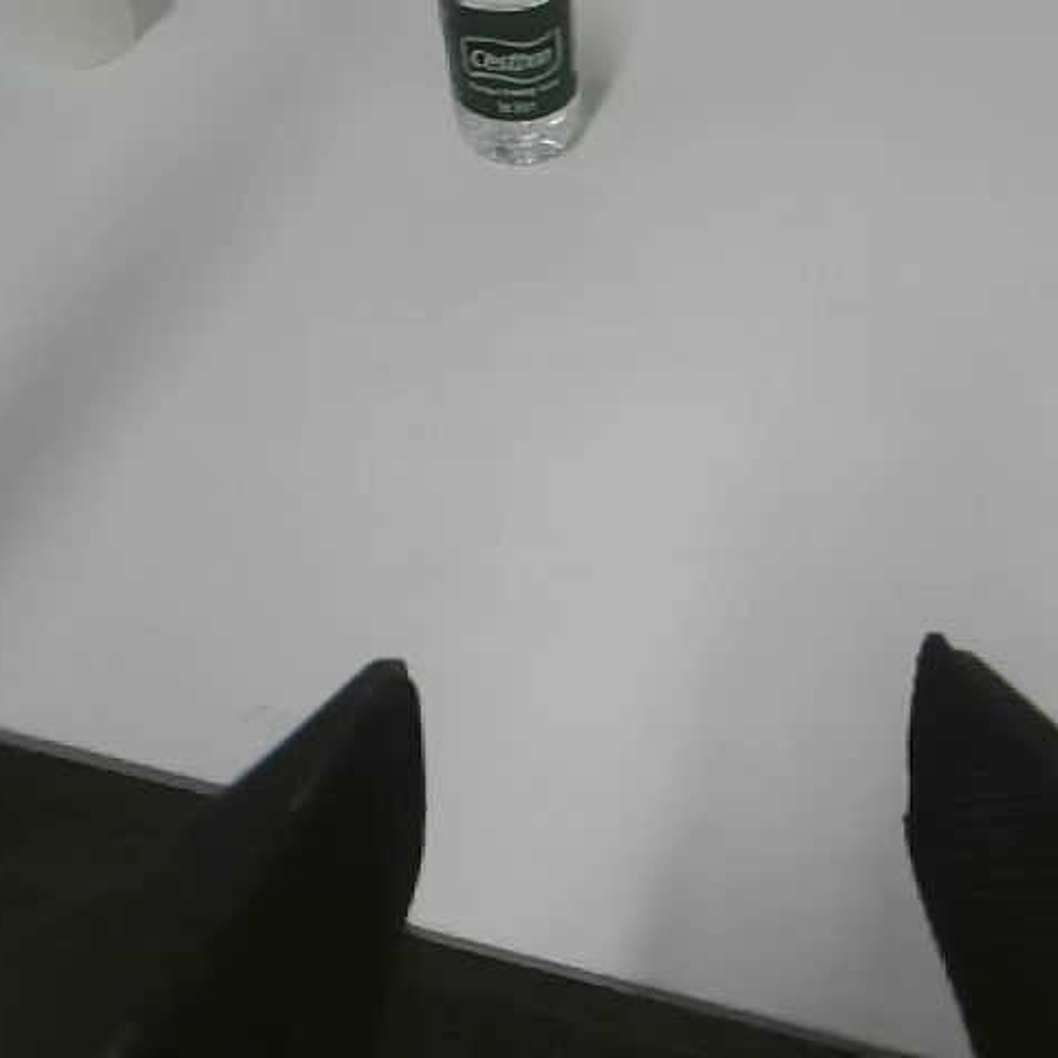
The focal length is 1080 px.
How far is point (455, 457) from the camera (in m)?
0.41
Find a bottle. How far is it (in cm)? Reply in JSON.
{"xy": [508, 45], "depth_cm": 42.9}
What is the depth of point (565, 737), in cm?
34.7
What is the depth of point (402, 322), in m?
0.45
